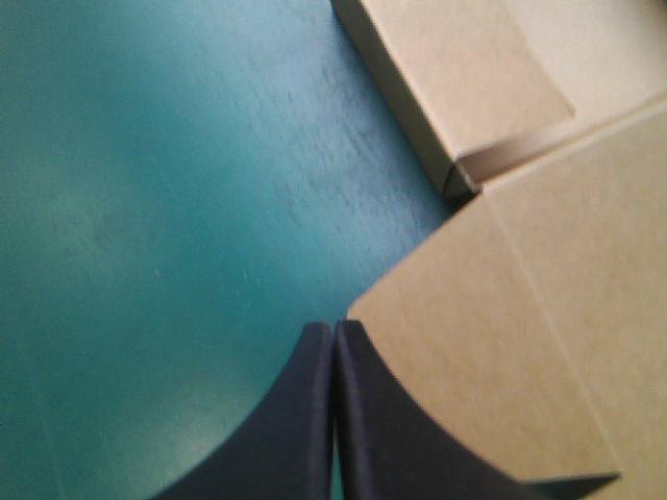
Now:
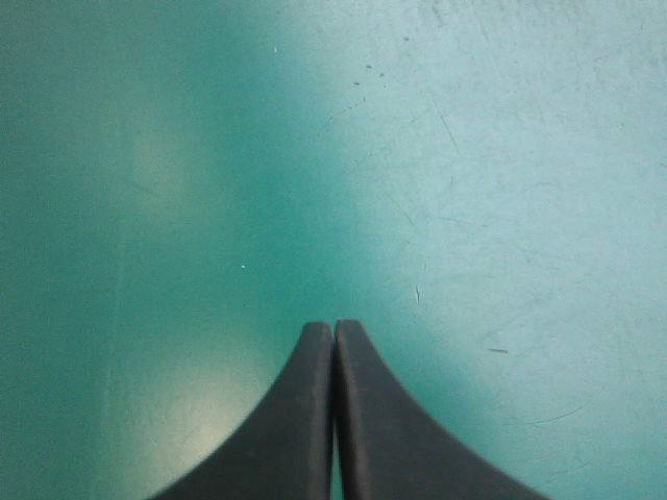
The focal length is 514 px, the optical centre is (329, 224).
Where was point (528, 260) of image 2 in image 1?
hidden
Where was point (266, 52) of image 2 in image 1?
[145, 274]
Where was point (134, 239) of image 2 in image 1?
[71, 479]
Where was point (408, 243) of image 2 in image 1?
hidden
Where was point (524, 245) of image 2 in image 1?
hidden
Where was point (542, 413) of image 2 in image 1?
out of view
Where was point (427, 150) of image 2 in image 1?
hidden
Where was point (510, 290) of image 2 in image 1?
hidden
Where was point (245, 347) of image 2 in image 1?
out of view
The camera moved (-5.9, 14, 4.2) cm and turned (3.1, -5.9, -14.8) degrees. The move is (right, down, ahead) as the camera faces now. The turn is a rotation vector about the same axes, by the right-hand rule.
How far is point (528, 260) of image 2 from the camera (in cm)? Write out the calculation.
Same point in image 1: hidden, so can't triangulate
Estimated depth ≈ 28.2 cm
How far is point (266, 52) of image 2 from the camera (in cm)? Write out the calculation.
Same point in image 1: (145, 274)
Lens distortion: small
Without the rotation = (145, 274) rotated by (-3.1, 5.9, 14.8) degrees = (192, 259)
Parallax in y = 259 - 52 = 207 px
Pixels from centre = 259 - 224 = 35 px
Depth = (focal length × move down - pixels from centre × move ahead) / parallax = (514 × 14 - 35 × 4.2) / 207 = (7196 - 147) / 207 = 7049 / 207 = 34.1 cm
